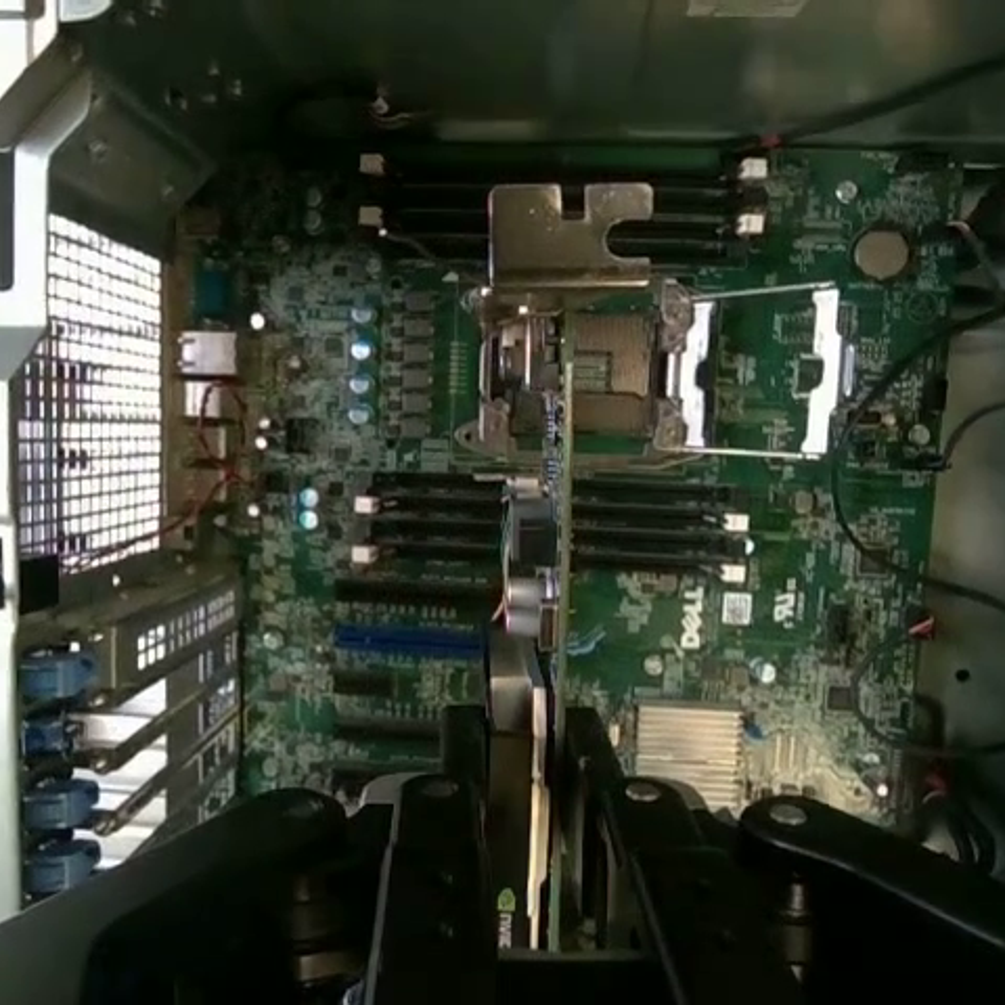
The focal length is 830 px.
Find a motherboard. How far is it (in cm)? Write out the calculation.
Position in the image: (369, 419)
Edge pixels: (175, 455), (827, 483)
Span in the image = sqrt((827 - 175)^2 + (483 - 455)^2) = 653 px
Physical span ≈ 26.5 cm
Distance = focal length * physical span / span in the image = 830 * 26.5 / 653 = 33.7 cm
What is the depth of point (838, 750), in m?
0.34
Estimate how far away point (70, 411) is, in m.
0.26
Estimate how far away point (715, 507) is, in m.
0.33
